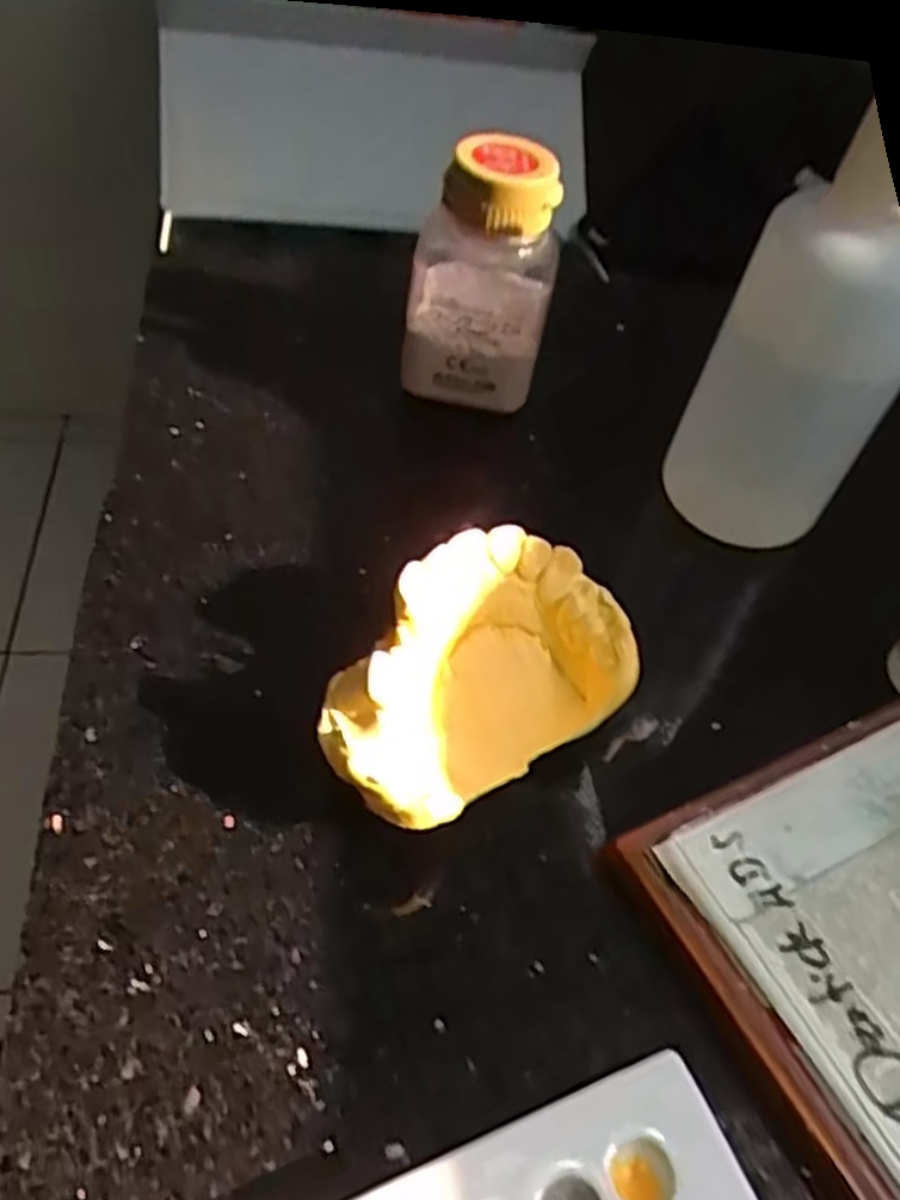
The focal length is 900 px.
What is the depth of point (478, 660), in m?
0.17
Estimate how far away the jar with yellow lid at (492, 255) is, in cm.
27.0
